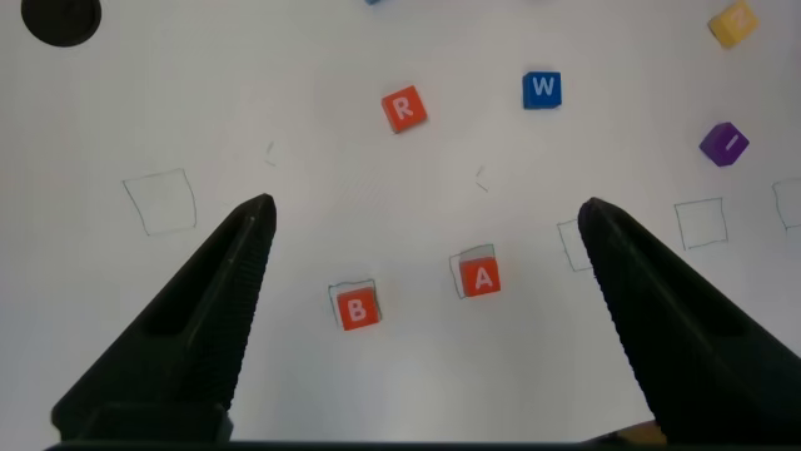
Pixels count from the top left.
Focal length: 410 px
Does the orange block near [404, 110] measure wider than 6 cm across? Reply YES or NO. NO
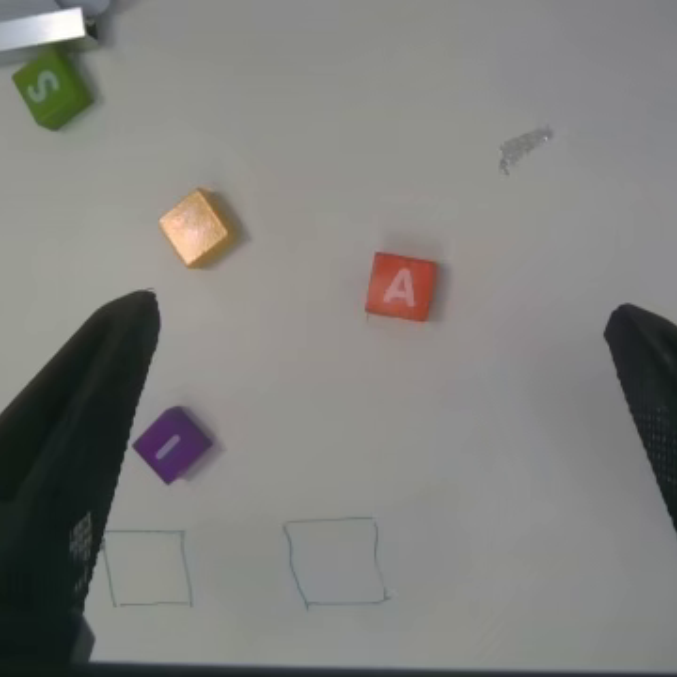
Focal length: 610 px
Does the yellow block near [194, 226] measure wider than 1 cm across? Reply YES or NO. YES
